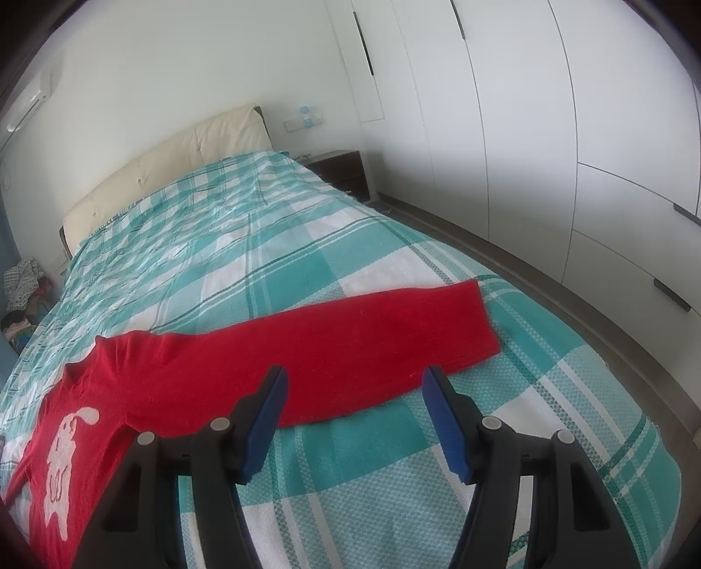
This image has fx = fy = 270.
the small red sweater at column 145, row 385 observed depth	21.2 cm
measured depth of point column 322, row 483	13.0 cm
can see the headboard	yes
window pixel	can't see any window
spatial distance point column 412, row 433 to point column 561, row 317	88.6 cm
larger camera distance the teal-and-white checked bedspread at column 272, row 272 or point column 328, row 144	point column 328, row 144
